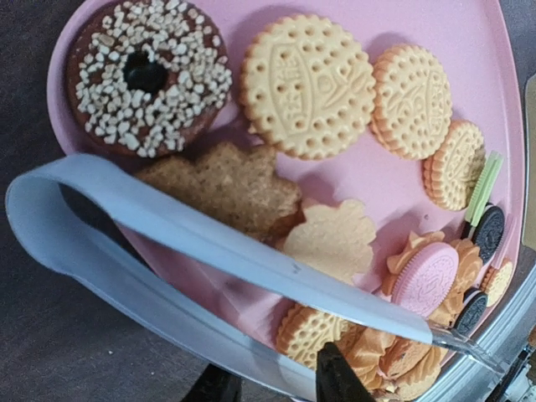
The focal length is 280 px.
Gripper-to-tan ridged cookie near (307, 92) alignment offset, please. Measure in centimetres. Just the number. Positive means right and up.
0.9, 8.6
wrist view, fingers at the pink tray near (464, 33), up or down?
up
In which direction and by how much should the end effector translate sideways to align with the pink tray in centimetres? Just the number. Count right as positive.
10.2
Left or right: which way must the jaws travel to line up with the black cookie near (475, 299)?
right
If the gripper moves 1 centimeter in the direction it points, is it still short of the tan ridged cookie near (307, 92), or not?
yes
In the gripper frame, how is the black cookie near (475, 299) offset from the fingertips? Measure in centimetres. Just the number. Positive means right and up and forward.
15.6, -5.0, 7.1
